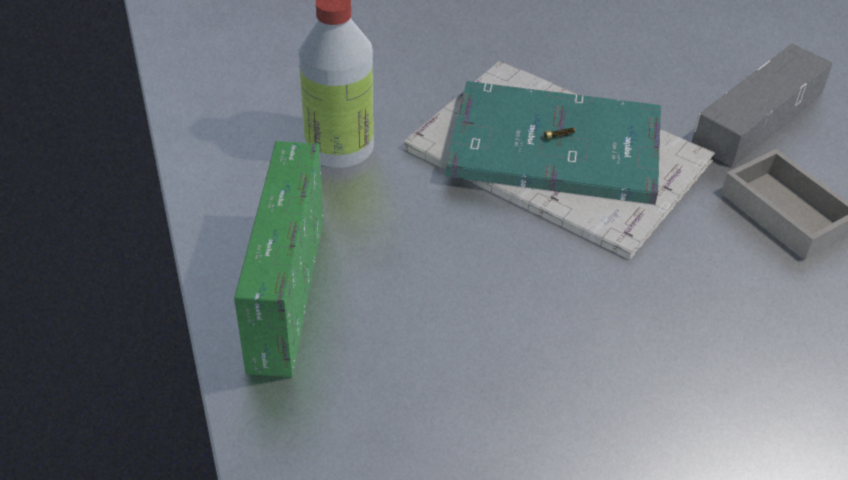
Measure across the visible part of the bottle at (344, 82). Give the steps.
True size ≈ 6.2 cm
Endpoints: (301, 85), (372, 81)
Apparent size = √((372 − 301)² + (85 − 81)²) = 71 px
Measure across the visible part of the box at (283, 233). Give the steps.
True size ≈ 19.3 cm
Endpoints: (256, 374), (301, 143)
Apparent size = √((301 − 256)² + (374 − 143)²) = 235 px
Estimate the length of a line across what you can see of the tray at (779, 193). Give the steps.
True size ≈ 10.7 cm
Endpoints: (743, 165), (839, 241)
Apparent size = √((839 − 743)² + (241 − 165)²) = 122 px
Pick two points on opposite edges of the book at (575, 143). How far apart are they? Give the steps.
True size ≈ 18.8 cm
Endpoints: (455, 127), (658, 155)
Apparent size = √((658 − 455)² + (155 − 127)²) = 205 px
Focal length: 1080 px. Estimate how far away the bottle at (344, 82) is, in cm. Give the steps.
Distance = focal length × true size / apparent size = 1080 × 6.2 / 71 = 94.3 cm
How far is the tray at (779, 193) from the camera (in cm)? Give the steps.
Distance = focal length × true size / apparent size = 1080 × 10.7 / 122 = 94.7 cm
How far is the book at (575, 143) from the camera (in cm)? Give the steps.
Distance = focal length × true size / apparent size = 1080 × 18.8 / 205 = 99.0 cm
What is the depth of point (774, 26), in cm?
118.0
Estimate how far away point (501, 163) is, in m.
0.969
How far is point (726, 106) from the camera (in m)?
1.011
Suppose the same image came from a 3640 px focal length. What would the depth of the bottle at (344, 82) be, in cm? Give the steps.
Distance = focal length × true size / apparent size = 3640 × 6.2 / 71 = 317.9 cm
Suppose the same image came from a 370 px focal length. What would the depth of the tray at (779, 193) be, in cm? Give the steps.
Distance = focal length × true size / apparent size = 370 × 10.7 / 122 = 32.5 cm
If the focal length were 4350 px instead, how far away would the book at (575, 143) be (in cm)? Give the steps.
Distance = focal length × true size / apparent size = 4350 × 18.8 / 205 = 398.9 cm
